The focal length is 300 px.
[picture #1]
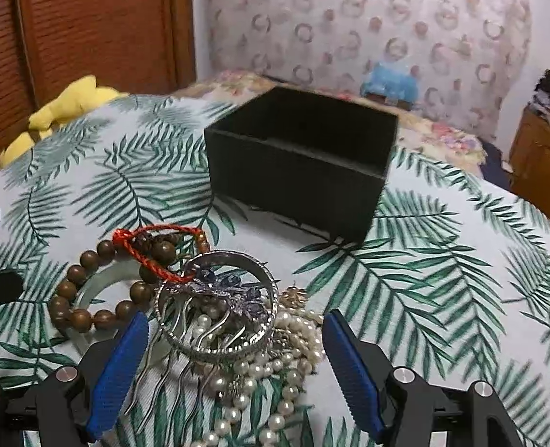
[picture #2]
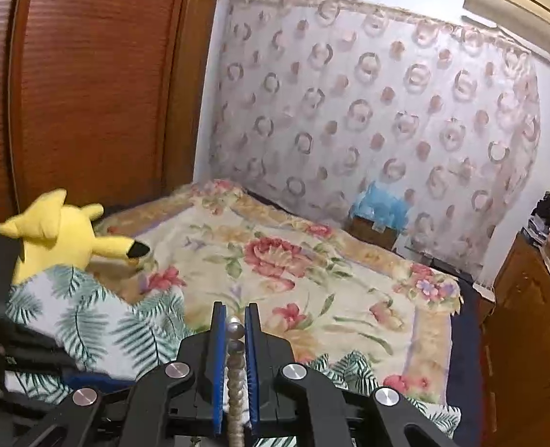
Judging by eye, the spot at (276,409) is 6.7cm from the camera.
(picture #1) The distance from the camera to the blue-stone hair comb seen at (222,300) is 14.6cm.
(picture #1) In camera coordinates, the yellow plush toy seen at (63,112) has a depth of 55.4cm.
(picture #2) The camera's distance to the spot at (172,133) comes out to 132.1cm.
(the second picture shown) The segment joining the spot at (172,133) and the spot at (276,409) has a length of 142.9cm.
